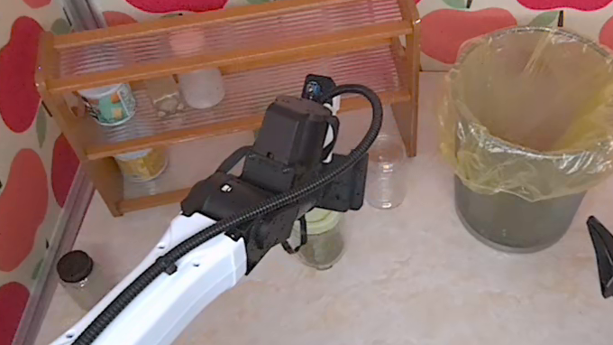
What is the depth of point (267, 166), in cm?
61.3
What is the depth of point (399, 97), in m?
0.99
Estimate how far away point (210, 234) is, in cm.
53.6
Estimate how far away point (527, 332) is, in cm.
92.0
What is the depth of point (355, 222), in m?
1.04
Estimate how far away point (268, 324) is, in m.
0.93
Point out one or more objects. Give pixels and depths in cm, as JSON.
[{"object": "small glass jar on shelf", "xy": [171, 110], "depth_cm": 96.4}, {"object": "yellow container lower shelf", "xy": [146, 163], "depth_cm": 103.4}, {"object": "metal mesh trash bin", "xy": [495, 219], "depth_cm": 97.3}, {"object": "white bottle on shelf", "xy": [202, 88], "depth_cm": 97.1}]
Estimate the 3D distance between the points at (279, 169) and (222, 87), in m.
0.42
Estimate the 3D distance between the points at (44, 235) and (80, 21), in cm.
36.7
